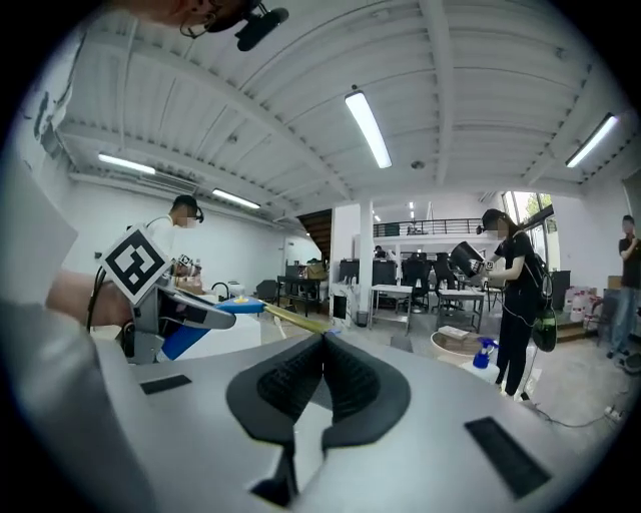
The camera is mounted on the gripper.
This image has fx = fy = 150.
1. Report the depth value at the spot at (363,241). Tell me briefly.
About 3.37m from the camera.
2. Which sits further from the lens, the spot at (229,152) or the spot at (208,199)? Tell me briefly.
My answer is the spot at (208,199).
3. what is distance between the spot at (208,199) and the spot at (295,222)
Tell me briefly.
3.17m or so.
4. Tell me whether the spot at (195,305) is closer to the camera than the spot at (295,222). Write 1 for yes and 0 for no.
1
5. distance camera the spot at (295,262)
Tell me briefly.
Its depth is about 5.28m.
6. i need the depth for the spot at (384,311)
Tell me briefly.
I'd estimate 3.11m.
